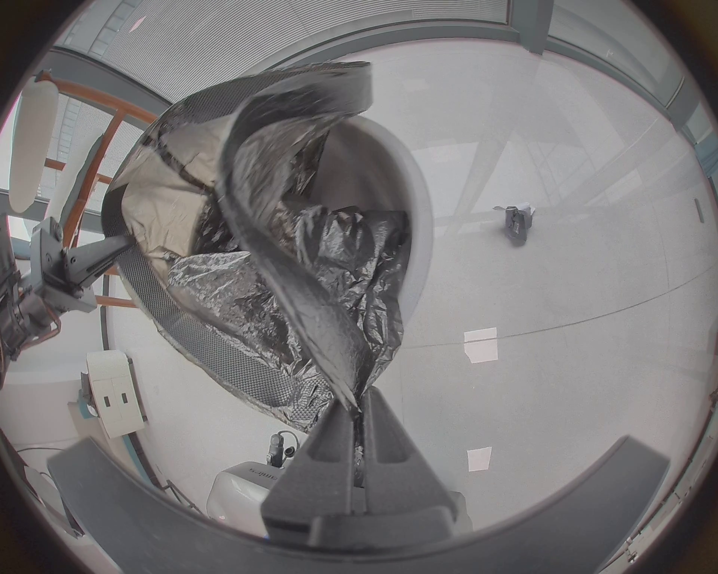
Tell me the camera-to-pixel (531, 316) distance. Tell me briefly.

The camera is 26.2 cm from pixel (531, 316).

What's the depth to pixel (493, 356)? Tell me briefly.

I'd estimate 27.7 cm.

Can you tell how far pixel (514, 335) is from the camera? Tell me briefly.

I'd estimate 27.0 cm.

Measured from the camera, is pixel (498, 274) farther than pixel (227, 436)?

no

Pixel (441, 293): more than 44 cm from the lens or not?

no

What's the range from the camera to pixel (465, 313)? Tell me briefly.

Maybe 29.6 cm.

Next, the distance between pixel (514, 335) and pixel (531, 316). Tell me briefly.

Around 4.6 cm.

